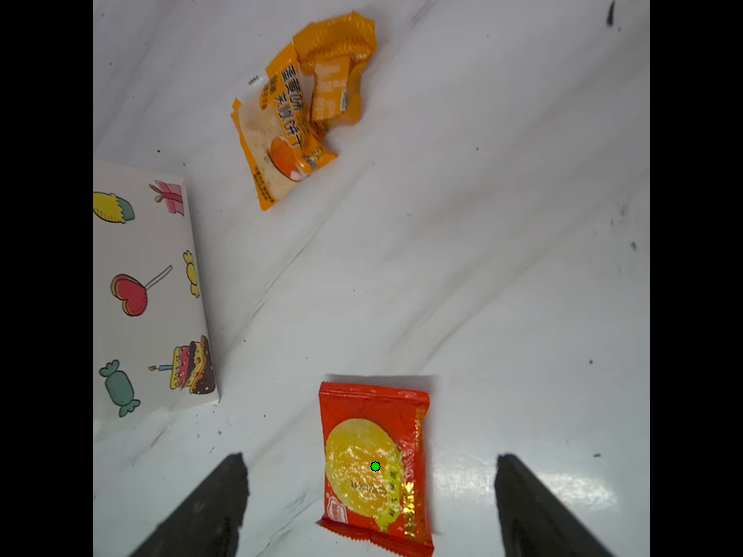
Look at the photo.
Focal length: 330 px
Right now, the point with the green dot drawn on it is 14.7cm from the gripper tips.
